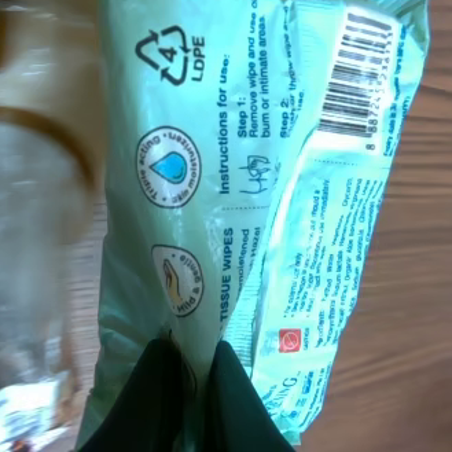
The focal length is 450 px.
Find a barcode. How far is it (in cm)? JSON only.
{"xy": [353, 102], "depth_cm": 8.4}
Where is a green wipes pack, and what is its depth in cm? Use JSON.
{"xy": [265, 59], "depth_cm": 7.4}
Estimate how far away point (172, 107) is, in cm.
7.1
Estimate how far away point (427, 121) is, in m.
0.18
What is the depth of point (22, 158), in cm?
12.6
